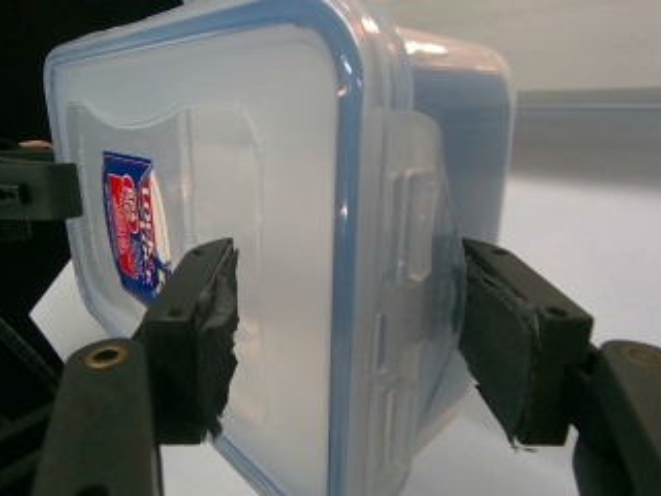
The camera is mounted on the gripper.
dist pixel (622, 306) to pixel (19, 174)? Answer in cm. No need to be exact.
About 25cm.
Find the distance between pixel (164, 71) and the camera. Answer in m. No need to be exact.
About 0.14m.
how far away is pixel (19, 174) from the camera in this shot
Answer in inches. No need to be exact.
About 7in.
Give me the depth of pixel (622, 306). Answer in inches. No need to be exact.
About 7in.
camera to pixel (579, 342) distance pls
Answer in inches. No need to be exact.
About 3in.
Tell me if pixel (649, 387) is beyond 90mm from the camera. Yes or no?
No.
